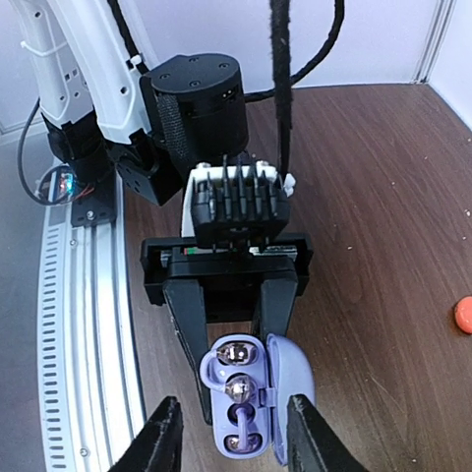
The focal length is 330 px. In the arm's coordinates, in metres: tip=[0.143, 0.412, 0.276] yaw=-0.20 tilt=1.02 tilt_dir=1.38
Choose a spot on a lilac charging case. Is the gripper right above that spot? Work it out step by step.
Lilac charging case: pixel (281, 376)
Going straight down, the gripper lands at: (236, 420)
Gap right in the picture ≈ 0.020 m
Gap up in the picture ≈ 0.017 m
Picture right, in the arm's axes = (cos(yaw), sin(yaw)) = (cos(-0.20), sin(-0.20)) = (0.980, -0.199)
Picture up, in the arm's axes = (-sin(yaw), cos(yaw)) = (0.199, 0.980)
Move = gap right × picture right + gap up × picture up = 0.020 × (0.980, -0.199) + 0.017 × (0.199, 0.980) = (0.023, 0.013) m
Target = tip + move = (0.143, 0.412) + (0.023, 0.013) = (0.166, 0.425) m
Distance to move = √(0.023² + 0.013²) = 0.026 m
Lined up (within 0.02 m)? 0.026 ≥ 0.02, so no
